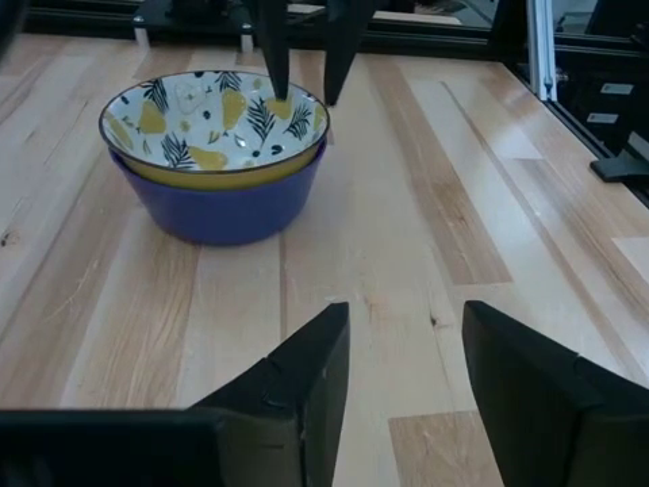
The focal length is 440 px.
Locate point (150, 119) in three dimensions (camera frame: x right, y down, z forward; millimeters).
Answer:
(-100, -72, 267)

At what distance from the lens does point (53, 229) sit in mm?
263

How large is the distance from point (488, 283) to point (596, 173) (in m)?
0.183

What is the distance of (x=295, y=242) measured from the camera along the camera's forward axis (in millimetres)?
263

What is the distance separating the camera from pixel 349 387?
0.193 metres

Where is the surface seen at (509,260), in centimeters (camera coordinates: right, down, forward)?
(11.4, 1.0, 25.9)

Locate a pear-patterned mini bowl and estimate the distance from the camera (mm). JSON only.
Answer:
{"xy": [212, 115], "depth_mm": 288}

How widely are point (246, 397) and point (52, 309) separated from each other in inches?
7.76

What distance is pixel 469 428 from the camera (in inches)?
7.07

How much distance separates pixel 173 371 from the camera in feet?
0.647

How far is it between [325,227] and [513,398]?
0.205 m

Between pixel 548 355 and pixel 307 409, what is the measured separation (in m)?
0.042

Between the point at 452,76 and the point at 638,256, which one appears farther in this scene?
the point at 452,76

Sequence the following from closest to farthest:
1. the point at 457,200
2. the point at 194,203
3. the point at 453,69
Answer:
1. the point at 194,203
2. the point at 457,200
3. the point at 453,69

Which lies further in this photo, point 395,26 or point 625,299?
point 395,26

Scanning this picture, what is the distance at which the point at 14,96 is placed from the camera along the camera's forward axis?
380 millimetres

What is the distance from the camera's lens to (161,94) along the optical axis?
27.0 cm

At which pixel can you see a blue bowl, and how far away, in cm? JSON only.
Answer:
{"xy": [219, 203], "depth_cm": 22.6}

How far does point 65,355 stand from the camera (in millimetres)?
202
